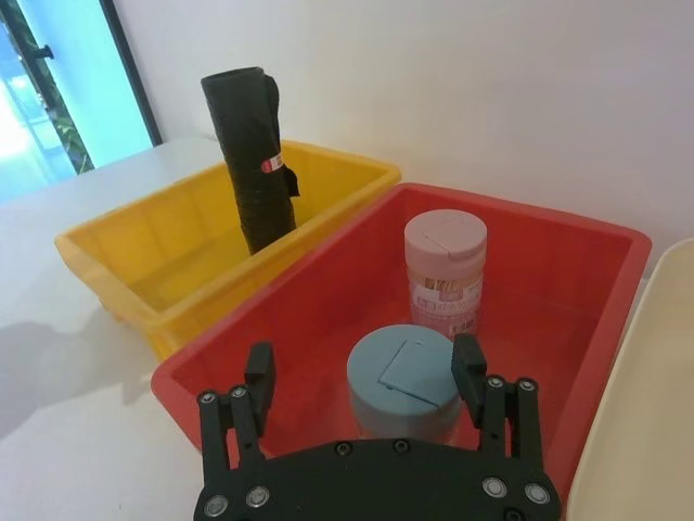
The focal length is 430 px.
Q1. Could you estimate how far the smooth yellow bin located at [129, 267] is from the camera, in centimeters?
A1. 37.7 centimeters

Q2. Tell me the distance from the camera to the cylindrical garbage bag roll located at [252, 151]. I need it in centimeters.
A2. 33.1 centimeters

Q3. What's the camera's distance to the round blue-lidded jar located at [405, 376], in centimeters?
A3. 17.1 centimeters

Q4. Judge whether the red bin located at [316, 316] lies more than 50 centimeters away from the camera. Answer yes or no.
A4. No

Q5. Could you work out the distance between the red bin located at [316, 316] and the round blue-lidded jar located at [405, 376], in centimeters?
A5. 12.4 centimeters

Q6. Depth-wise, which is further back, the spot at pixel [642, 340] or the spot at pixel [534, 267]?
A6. The spot at pixel [534, 267]

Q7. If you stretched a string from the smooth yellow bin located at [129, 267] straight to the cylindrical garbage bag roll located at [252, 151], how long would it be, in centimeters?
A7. 15.8 centimeters

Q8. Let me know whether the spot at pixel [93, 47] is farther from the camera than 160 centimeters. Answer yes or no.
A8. No

